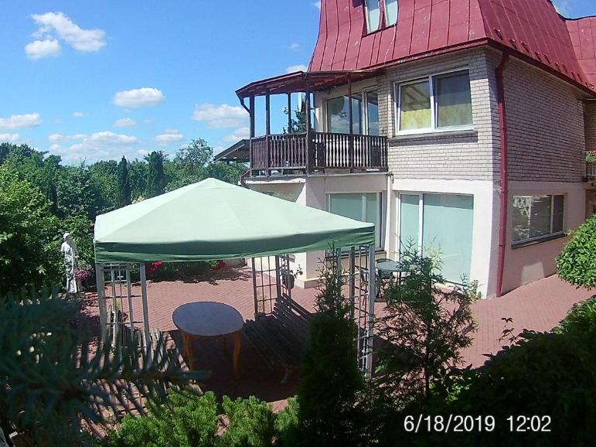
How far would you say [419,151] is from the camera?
11625mm

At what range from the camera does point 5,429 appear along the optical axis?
2.13 feet

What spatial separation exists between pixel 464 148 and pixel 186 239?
8016 millimetres

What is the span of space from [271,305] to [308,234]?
4748 mm

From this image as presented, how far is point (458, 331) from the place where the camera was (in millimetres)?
3837

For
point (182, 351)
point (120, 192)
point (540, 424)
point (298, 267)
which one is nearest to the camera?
point (182, 351)

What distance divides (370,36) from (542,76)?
483 centimetres

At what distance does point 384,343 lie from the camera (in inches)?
149

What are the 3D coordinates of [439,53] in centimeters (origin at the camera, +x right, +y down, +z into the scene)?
(333, -401, 1033)

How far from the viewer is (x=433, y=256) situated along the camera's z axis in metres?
4.13

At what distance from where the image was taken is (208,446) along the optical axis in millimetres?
3952

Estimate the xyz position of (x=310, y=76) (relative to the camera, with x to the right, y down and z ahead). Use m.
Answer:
(0.31, -3.71, 10.99)

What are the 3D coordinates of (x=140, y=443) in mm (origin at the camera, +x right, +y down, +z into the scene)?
(-1433, 1996, 3893)

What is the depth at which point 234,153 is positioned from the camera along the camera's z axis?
1628 centimetres

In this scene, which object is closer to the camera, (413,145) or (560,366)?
(560,366)

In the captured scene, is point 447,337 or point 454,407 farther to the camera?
point 447,337

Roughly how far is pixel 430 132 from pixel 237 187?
6.71m

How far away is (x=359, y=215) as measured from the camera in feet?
40.4

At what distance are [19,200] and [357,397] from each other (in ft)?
22.6

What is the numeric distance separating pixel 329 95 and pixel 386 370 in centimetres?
1184

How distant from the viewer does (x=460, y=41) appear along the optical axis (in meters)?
10.1

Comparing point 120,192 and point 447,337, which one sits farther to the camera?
point 120,192

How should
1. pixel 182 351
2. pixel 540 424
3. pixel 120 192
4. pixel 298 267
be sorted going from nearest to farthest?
pixel 182 351
pixel 540 424
pixel 298 267
pixel 120 192
